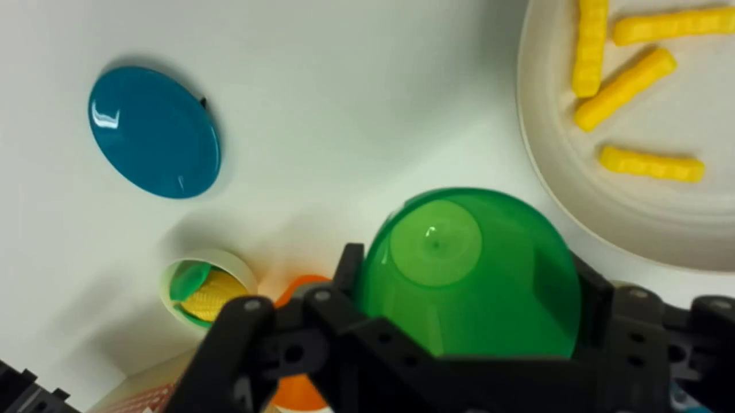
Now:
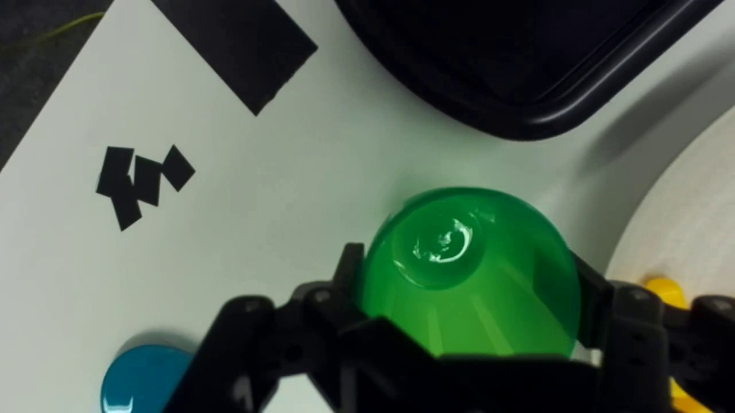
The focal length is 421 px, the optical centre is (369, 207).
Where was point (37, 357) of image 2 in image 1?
[18, 89]
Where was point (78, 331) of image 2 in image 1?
[53, 60]
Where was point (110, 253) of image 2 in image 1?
out of view
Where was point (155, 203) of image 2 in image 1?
out of view
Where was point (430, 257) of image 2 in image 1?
moved
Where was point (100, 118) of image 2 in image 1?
out of view
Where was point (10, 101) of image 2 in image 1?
out of view
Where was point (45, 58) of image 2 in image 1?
out of view
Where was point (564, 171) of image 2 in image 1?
out of view
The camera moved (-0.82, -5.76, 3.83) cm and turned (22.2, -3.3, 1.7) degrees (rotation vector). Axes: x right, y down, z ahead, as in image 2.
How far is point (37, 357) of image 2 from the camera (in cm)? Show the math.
In image 1: (18, 89)
Lens distortion: small
With the camera's turn undone = (18, 89) rotated by (-22.2, 3.3, -1.7) degrees = (65, 266)
Disparity in y = 266 - 357 = -91 px
Pixels from centre = 266 - 207 = 59 px
Depth = (focal length * move down - pixels from centre * move ahead) / disparity = (421 * (-5.76) - 59 * 3.83) / (-91) = (-2424.96 - 225.97) / (-91) = -2650.93 / (-91) = 29.1 cm
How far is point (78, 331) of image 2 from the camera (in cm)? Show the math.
In image 1: (53, 60)
Lens distortion: small
With the camera's turn undone = (53, 60) rotated by (-22.2, 3.3, -1.7) degrees = (102, 239)
Disparity in y = 239 - 331 = -92 px
Pixels from centre = 239 - 207 = 32 px
Depth = (focal length * move down - pixels from centre * move ahead) / disparity = (421 * (-5.76) - 32 * 3.83) / (-92) = (-2424.96 - 122.56) / (-92) = -2547.52 / (-92) = 27.7 cm
